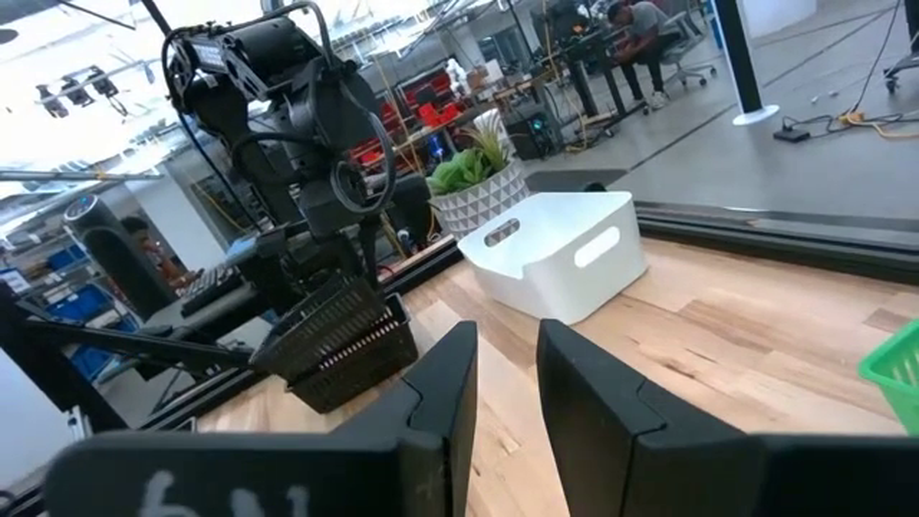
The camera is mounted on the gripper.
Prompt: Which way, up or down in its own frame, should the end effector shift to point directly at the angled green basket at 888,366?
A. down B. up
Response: A. down

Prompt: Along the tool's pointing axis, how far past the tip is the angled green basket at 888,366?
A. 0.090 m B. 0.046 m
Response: A. 0.090 m

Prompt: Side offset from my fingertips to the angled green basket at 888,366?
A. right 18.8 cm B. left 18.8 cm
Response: A. right 18.8 cm

